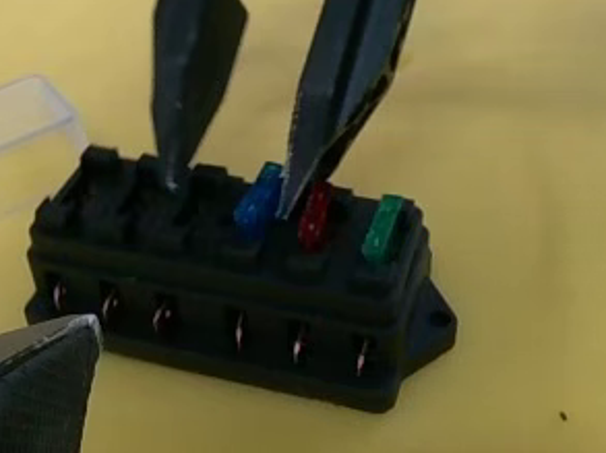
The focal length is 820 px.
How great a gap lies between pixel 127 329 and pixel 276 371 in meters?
0.038

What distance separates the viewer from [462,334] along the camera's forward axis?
0.615 ft

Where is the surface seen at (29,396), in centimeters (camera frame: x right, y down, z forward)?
(-2.7, 1.7, 7.9)

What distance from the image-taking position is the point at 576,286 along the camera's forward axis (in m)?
0.194

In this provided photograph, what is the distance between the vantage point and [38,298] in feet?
0.662

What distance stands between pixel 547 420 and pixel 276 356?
0.194 feet

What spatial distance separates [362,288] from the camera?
0.163 meters

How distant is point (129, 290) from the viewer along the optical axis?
0.608 feet

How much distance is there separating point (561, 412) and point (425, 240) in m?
0.047

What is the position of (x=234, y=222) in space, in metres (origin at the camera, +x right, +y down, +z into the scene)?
(-0.015, -0.001, 0.178)

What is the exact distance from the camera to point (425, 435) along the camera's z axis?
16.7 centimetres

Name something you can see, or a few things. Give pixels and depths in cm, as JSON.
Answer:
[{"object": "blue fuse", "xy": [253, 203], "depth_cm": 17.9}, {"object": "green fuse", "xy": [385, 228], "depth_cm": 16.9}, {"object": "red fuse", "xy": [315, 212], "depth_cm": 17.5}, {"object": "small black plastic fuse box", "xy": [232, 294], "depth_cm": 17.4}]

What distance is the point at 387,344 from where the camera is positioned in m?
0.167

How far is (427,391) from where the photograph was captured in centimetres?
17.6

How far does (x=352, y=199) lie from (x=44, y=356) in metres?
0.107
